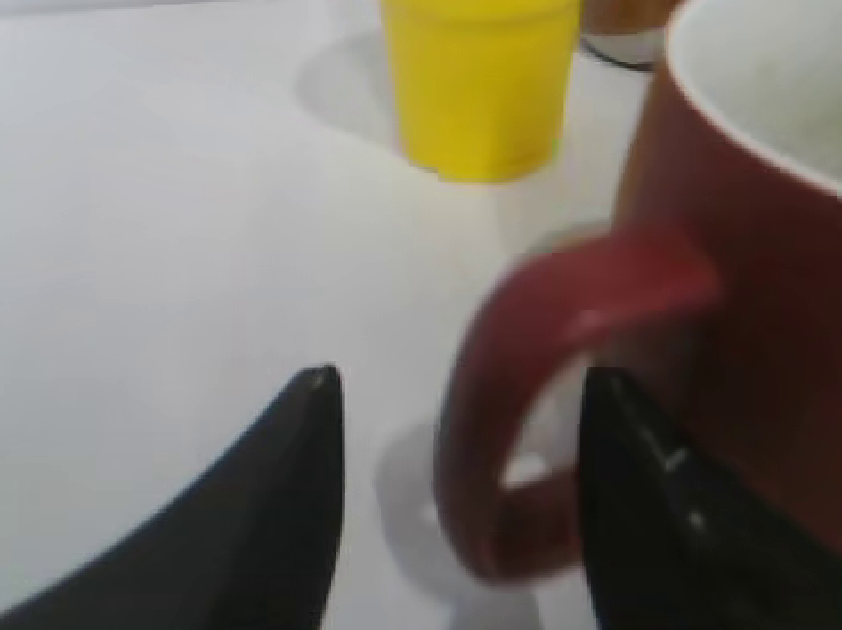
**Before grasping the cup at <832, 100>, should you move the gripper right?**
Yes.

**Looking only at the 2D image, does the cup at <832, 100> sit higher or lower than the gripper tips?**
Higher.

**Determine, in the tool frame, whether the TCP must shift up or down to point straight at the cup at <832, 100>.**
Up.

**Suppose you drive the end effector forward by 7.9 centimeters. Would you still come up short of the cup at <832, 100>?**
No.

